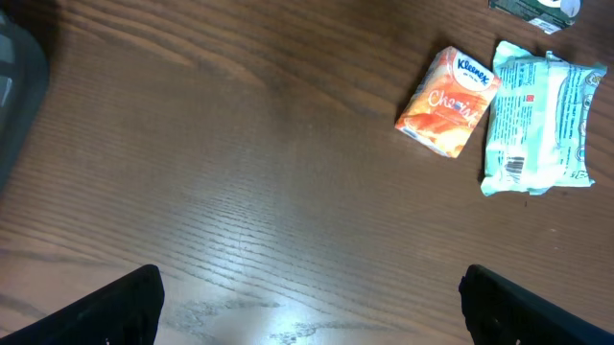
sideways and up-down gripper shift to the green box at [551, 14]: right by 19.5cm; up by 7.8cm
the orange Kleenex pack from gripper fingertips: 19.6cm
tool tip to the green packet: 23.9cm
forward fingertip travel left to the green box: 20.8cm
